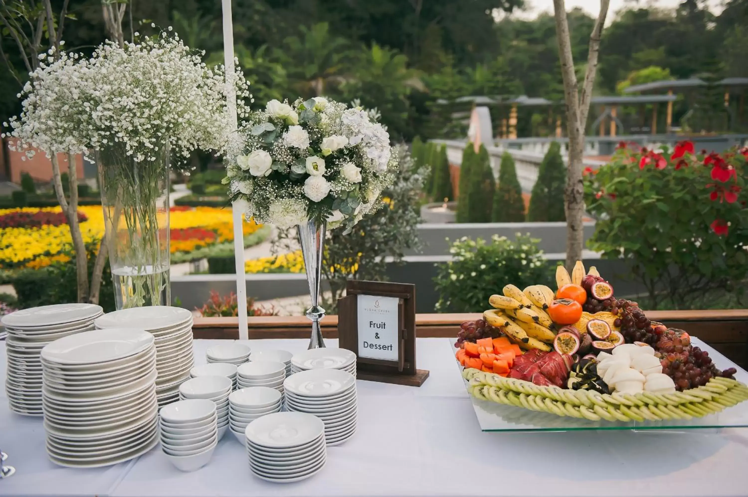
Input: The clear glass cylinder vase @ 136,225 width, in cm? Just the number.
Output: 14.7
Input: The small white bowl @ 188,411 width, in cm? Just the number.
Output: 10.0
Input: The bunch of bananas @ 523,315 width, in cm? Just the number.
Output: 13.6
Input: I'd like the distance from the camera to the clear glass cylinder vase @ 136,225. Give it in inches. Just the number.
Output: 73.8
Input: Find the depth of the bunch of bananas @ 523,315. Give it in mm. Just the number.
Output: 1720
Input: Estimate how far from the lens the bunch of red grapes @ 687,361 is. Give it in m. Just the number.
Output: 1.567
